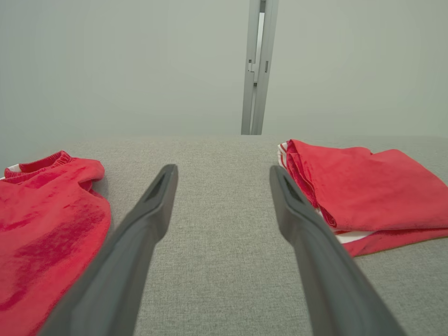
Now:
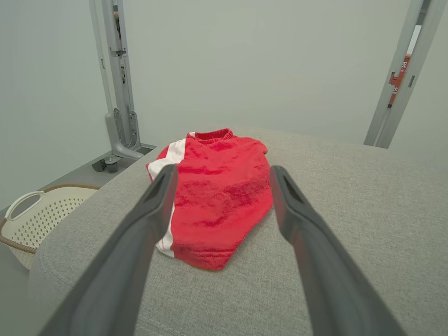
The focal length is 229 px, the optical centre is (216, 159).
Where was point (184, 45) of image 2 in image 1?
[19, 49]
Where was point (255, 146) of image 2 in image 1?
[81, 172]
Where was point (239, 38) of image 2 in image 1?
[87, 36]
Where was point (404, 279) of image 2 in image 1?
[249, 293]
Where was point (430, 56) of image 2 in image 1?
[274, 42]
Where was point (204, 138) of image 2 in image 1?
[30, 170]
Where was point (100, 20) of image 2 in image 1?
out of view
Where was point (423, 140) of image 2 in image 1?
[285, 118]
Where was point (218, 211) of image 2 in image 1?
[10, 286]
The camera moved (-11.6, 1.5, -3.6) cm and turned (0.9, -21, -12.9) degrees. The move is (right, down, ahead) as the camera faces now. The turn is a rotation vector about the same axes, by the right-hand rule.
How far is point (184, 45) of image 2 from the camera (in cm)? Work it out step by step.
Same point in image 1: (19, 49)
Lens distortion: too large to triangulate
Depth by eye ≈ 87.7 cm
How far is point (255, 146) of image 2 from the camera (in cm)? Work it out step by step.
Same point in image 1: (81, 172)
Lens distortion: small
Without the rotation = (81, 172) rotated by (-0.9, 21, 12.9) degrees = (177, 156)
Shift in x = 177 − 255 = -78 px
Pixels from centre = 177 − 216 = -39 px
Depth = (focal length × move right − pixels from centre × move ahead) ÷ shift = (229 × (-11.6) − (-39) × (-3.6)) ÷ (-78) = (-2656.4 − 140.4) ÷ (-78) = -2796.8 ÷ (-78) = 35.9 cm
